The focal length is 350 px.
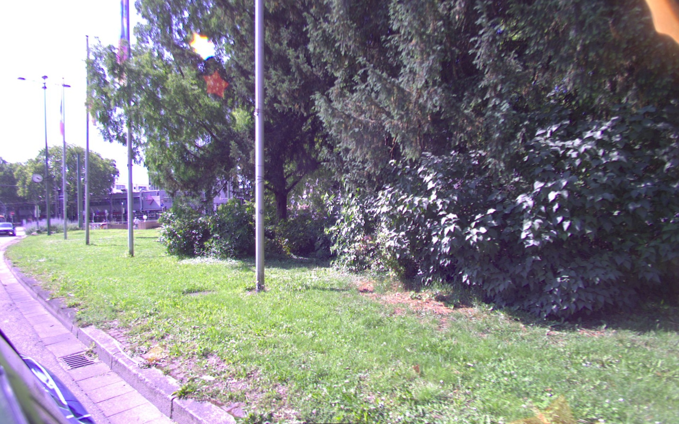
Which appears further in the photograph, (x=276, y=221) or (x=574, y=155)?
(x=276, y=221)

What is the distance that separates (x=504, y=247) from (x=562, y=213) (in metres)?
0.68

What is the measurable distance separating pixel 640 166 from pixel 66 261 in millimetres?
14794

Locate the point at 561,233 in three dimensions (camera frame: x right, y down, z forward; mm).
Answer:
(2302, 225, 3580)

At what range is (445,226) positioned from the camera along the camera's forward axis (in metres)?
4.32

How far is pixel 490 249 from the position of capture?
153 inches

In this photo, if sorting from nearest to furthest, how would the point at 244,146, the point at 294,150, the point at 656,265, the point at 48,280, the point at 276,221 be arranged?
the point at 656,265 < the point at 48,280 < the point at 244,146 < the point at 294,150 < the point at 276,221

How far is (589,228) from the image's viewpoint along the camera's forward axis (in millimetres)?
3462

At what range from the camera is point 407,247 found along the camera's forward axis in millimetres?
4733

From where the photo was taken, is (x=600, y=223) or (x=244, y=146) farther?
(x=244, y=146)

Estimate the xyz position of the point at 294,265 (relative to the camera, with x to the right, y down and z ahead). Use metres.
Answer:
(-1.10, 1.48, 9.77)

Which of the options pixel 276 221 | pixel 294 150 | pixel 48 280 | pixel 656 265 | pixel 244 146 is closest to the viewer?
pixel 656 265

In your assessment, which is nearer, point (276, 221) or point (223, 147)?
point (223, 147)

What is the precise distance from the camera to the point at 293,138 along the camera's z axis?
10.8 meters

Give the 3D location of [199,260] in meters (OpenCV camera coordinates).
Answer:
(-4.06, 1.44, 10.61)

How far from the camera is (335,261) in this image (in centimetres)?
970

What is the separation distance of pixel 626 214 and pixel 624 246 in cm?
34

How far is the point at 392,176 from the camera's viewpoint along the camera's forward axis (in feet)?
17.7

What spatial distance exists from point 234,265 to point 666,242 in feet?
28.1

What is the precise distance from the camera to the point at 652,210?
11.2 feet

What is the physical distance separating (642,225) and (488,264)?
1.53 m

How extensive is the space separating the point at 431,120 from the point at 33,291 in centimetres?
808

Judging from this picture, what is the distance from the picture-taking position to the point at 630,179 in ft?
11.5
